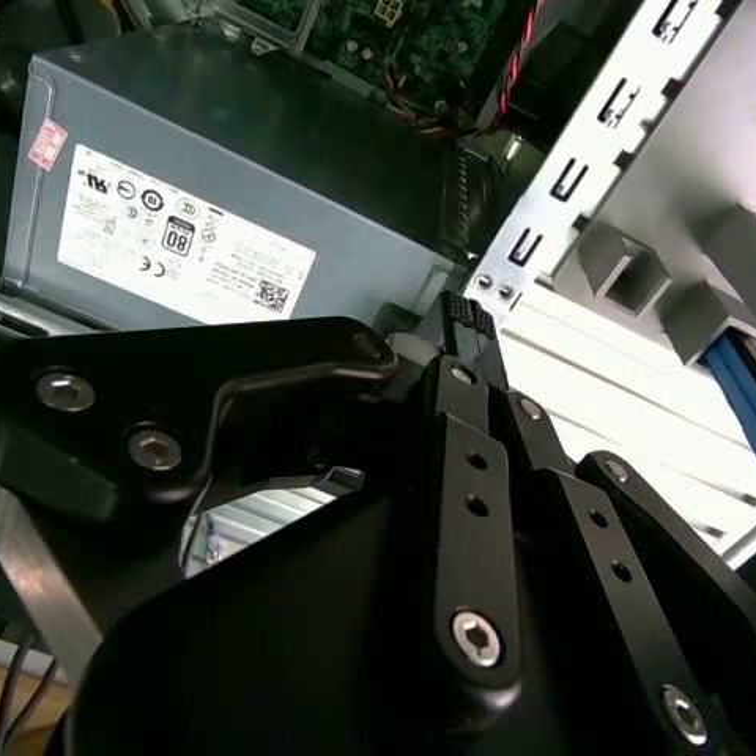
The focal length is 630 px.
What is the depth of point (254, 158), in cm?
18.7
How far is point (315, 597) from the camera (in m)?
0.07
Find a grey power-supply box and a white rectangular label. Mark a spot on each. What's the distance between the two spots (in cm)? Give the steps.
Grey power-supply box: pixel (205, 181), depth ≈ 18.9 cm
White rectangular label: pixel (134, 232), depth ≈ 19.9 cm
Gap across the image ≈ 2.9 cm
Depth gap = 19.9 - 18.9 = 1.0 cm
Straight-line distance = √(gap across the image² + depth gap²) = √(2.9² + 1.0²) = 3.1 cm
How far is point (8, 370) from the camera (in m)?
0.07
